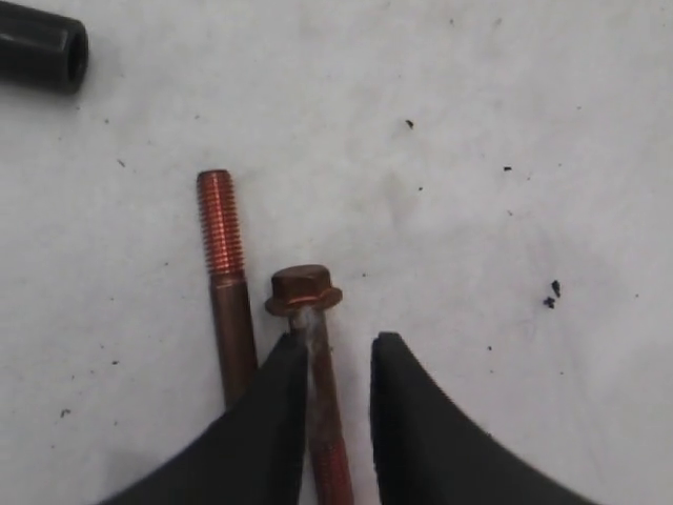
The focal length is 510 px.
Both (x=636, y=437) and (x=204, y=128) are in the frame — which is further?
(x=636, y=437)

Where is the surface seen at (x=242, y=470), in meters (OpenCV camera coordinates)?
(-0.014, 0.034, 0.074)

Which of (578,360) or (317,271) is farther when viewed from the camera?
(578,360)

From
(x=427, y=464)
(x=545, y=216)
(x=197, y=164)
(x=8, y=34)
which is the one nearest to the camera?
(x=427, y=464)

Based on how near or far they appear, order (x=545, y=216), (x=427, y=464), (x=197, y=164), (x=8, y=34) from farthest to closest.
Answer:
(x=545, y=216)
(x=197, y=164)
(x=8, y=34)
(x=427, y=464)

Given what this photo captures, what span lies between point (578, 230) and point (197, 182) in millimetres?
116

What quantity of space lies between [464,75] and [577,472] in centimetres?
13.1

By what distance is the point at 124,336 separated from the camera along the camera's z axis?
133 mm

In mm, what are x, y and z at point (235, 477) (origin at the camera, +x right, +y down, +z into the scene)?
(-15, 35, 73)

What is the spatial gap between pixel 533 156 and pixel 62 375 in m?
0.144

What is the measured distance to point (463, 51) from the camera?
15.0cm

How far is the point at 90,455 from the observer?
133mm

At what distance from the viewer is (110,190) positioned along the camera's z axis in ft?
0.429

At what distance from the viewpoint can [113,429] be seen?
13.4cm

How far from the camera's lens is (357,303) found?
14.7 cm

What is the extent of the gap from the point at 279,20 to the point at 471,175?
7.0 cm

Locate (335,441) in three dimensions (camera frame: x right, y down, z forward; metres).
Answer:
(-0.002, 0.057, 0.140)

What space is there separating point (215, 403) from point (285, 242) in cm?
4.7

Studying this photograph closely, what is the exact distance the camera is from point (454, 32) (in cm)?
15.0

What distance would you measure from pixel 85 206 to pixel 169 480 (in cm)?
8.2

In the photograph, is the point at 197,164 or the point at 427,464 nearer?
the point at 427,464

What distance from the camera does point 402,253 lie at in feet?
0.490

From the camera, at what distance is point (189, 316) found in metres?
0.137
